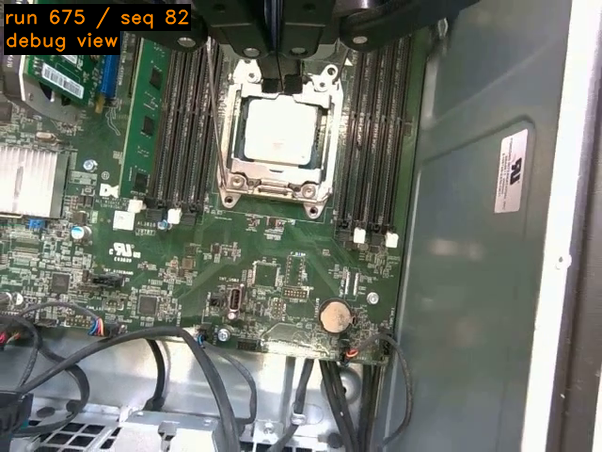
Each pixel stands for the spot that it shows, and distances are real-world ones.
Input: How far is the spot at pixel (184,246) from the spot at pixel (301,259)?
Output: 0.077 meters.
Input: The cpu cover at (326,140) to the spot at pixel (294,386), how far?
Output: 0.170 meters.
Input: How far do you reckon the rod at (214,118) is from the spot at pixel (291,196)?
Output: 0.071 meters.
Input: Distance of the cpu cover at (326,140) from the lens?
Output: 0.241 meters.
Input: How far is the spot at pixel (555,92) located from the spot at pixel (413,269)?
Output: 0.135 meters.
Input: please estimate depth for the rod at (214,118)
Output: 0.241 meters.
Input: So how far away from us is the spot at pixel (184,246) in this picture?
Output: 0.243 meters.
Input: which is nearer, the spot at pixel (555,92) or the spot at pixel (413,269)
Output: The spot at pixel (555,92).
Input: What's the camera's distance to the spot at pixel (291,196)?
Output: 0.241 meters.
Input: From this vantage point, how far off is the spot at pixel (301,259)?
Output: 0.246 meters.
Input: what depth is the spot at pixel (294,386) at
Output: 0.261 meters.
